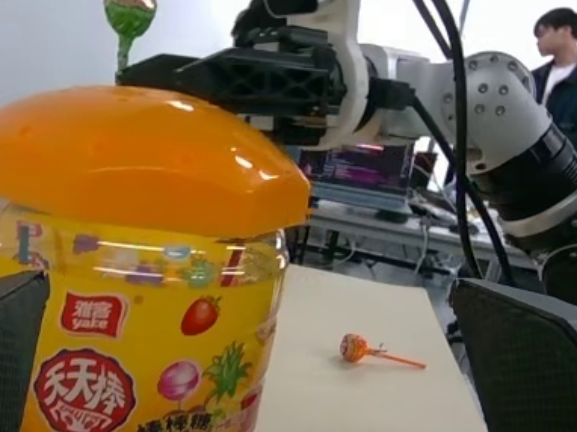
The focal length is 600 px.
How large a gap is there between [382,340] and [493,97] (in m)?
0.305

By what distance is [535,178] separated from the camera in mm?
367

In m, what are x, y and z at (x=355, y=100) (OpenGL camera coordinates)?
(0.031, 0.055, -0.297)

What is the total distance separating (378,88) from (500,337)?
0.244 metres

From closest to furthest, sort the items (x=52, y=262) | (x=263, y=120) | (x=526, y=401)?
(x=526, y=401) → (x=52, y=262) → (x=263, y=120)

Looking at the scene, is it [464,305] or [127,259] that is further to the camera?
[127,259]

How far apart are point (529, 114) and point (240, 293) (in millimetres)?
241

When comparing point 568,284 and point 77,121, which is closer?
point 77,121

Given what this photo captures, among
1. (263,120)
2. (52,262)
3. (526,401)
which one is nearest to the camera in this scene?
(526,401)

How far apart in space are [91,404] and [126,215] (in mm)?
60

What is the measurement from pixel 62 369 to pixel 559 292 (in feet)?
1.024

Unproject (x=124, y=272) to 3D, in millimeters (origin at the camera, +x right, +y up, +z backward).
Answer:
(-46, -16, -163)

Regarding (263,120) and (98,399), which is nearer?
(98,399)

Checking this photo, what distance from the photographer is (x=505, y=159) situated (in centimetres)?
36.4

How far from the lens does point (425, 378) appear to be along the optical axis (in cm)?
52.1

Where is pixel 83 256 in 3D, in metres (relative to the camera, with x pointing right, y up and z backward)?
(-0.057, -0.011, -0.161)

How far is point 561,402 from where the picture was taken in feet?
0.244

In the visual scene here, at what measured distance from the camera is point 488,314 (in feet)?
0.308

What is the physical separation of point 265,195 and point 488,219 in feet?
0.756

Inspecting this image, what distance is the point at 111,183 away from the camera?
159mm

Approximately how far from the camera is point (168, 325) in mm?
172

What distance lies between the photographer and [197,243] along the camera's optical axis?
0.174 m

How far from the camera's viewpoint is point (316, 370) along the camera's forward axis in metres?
0.495
